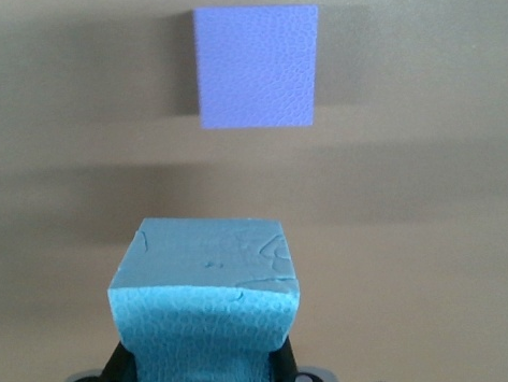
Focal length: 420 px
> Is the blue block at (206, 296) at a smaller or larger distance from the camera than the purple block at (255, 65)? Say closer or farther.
closer
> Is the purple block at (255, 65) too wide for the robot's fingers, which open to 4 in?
no
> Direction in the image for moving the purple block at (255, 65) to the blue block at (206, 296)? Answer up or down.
down
